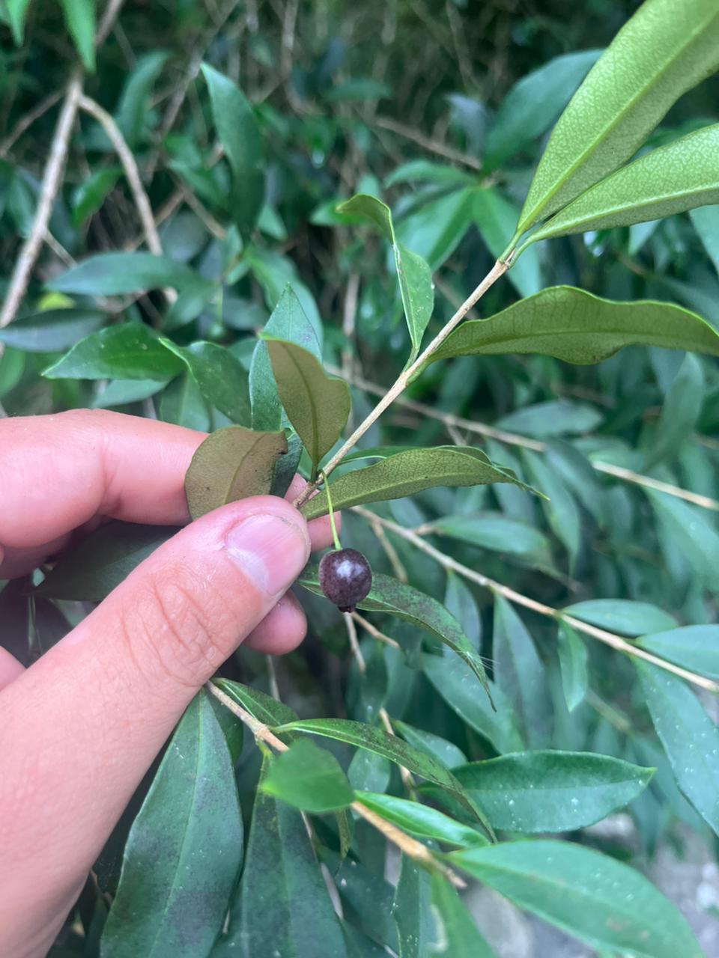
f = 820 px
- how far away is the green stem at pixel x=331, y=513 from the camera in this shot
[mm] Roughly is fine. Say it as you would aloud.
- one hundred forty-two millimetres
- how far away is the green leaf at pixel x=410, y=476 from the camera in this shot
[mm] Roughly is fine. Say it as you would aloud.
- one hundred forty millimetres
- how far away is the thin branch at pixel x=356, y=804 from the camera in this shot
[mm] Roughly is fine. Say it as you would aloud.
- one hundred twenty-nine millimetres
- how far away is the surface at x=64, y=724 from the camera in this shot
[mm] Roughly is fine. Say it as you would aloud.
- one hundred forty-seven millimetres
